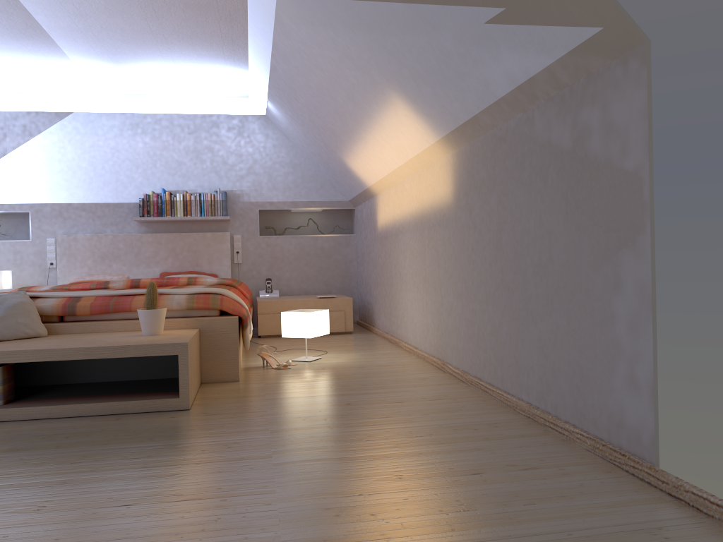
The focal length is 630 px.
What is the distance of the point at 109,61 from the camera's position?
522 centimetres

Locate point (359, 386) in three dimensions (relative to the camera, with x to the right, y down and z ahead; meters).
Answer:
(-0.01, 0.60, 3.26)

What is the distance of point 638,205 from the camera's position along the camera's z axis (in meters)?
1.81

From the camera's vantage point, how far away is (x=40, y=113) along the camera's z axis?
6116 mm

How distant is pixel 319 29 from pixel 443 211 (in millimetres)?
1244

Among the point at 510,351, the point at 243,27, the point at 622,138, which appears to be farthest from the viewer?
the point at 243,27

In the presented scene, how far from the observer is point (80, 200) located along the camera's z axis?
6.19m

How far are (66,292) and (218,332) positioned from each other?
1.09 m

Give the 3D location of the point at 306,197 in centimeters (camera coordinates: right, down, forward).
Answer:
(-58, -77, 657)

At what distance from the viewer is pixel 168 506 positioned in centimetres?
169

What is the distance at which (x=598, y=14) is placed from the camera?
1808mm

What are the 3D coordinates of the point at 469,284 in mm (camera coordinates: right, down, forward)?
(556, 67, 3231)

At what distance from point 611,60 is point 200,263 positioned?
5.02 metres

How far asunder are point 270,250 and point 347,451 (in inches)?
179

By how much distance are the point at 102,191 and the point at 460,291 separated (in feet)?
14.2

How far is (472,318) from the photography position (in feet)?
10.5

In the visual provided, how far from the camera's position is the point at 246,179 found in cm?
647

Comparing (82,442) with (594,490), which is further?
(82,442)

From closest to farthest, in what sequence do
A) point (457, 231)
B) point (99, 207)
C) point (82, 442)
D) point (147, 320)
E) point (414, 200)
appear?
point (82, 442), point (147, 320), point (457, 231), point (414, 200), point (99, 207)

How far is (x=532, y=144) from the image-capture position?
97.1 inches

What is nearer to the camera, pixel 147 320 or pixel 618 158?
pixel 618 158

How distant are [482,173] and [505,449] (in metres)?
1.40

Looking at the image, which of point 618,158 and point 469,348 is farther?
point 469,348
